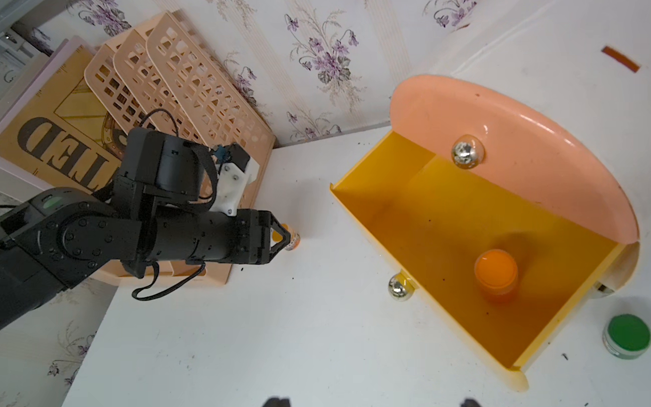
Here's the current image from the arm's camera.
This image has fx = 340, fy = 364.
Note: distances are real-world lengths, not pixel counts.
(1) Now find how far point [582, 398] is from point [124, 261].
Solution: 45.7cm
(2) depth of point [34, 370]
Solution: 67.3cm
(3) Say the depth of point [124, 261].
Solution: 35.0cm
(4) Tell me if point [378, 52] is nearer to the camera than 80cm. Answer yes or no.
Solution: yes
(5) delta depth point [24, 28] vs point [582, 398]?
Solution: 42.7cm
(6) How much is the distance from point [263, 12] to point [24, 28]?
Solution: 48.3cm
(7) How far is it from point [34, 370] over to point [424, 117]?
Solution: 81.2cm
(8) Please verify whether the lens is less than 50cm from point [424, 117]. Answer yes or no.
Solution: yes
